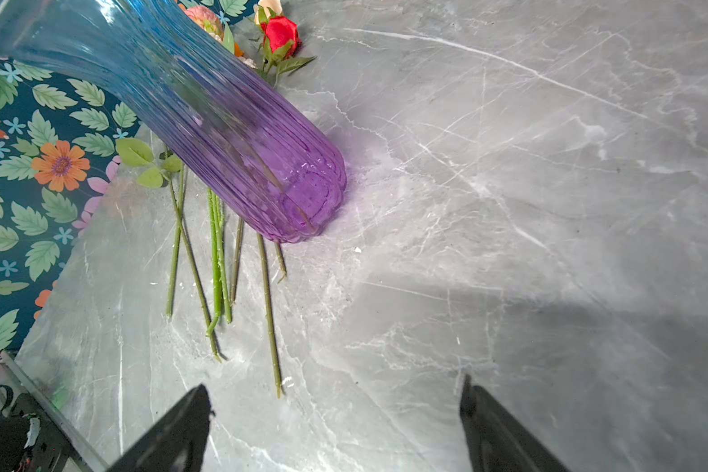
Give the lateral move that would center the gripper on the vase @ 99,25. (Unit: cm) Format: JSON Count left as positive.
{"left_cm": 11.4}
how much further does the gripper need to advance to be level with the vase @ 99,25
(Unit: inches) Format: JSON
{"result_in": 4.5}
